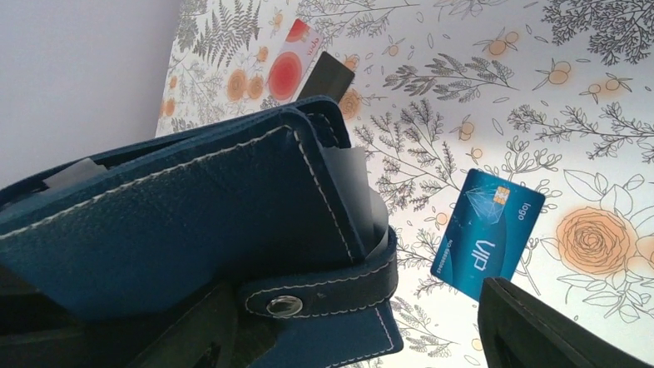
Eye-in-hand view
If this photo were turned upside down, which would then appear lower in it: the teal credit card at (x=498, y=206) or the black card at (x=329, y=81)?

the black card

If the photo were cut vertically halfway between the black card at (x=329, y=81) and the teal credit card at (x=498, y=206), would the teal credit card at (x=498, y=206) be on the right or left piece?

right

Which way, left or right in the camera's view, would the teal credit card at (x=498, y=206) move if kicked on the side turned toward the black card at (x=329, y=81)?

right

